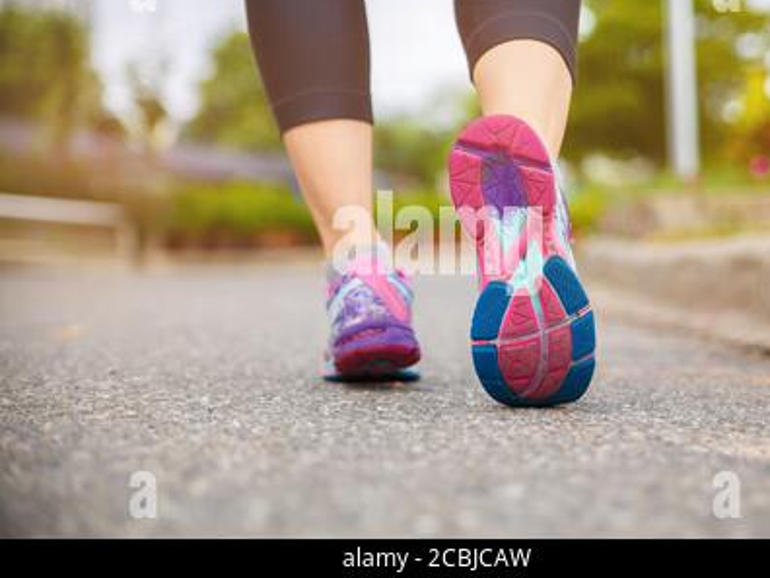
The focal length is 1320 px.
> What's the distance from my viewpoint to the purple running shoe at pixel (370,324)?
The depth is 112.5 cm.
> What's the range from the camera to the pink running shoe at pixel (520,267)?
Somewhere near 101.0 cm.
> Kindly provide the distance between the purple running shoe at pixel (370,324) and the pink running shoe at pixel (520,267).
I'd say 17.3 cm.
